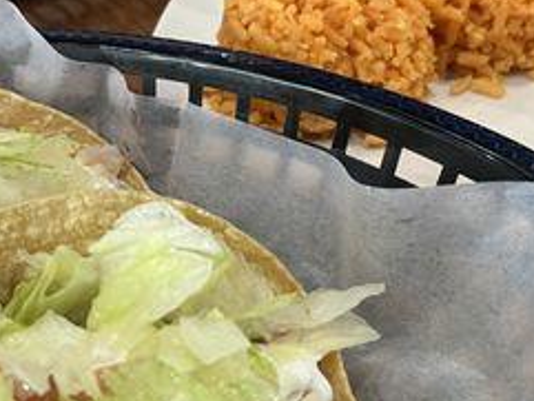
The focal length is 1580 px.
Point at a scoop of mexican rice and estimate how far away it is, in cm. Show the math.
Location: (331, 21)
Endpoints: (224, 9), (428, 32)
Apparent size = sqrt((428 - 224)^2 + (32 - 9)^2) = 205 px
True size ≈ 6.8 cm
Depth = focal length * true size / apparent size = 1580 * 6.8 / 205 = 52.4 cm
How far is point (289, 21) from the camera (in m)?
0.514
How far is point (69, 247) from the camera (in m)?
0.404
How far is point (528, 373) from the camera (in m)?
0.375
